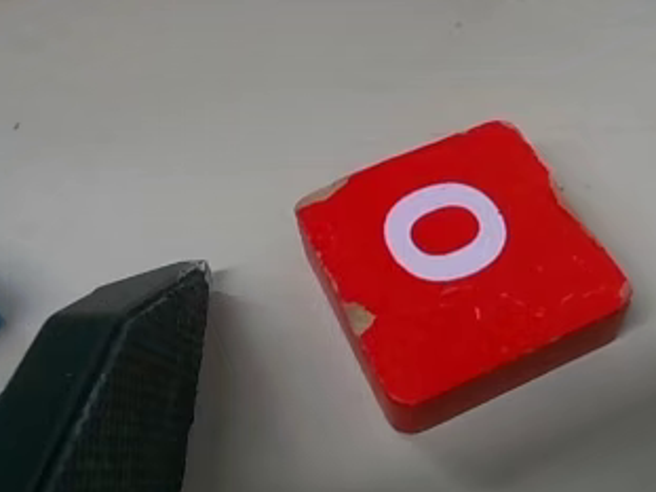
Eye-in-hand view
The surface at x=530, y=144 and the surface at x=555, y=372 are 0.029m apart.
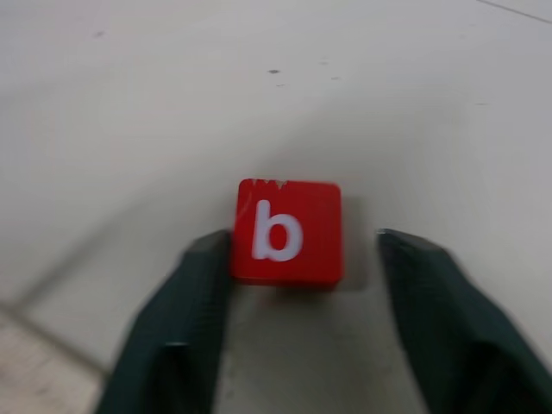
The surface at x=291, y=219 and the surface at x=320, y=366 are 0.039m apart.
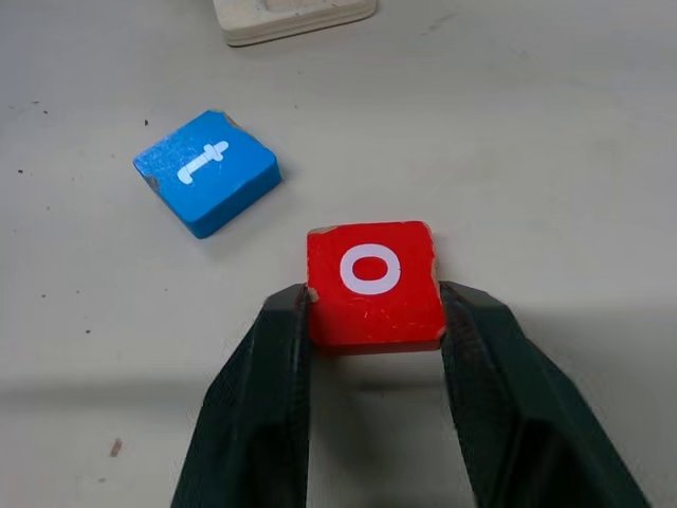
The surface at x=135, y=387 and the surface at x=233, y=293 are 0.031m apart.
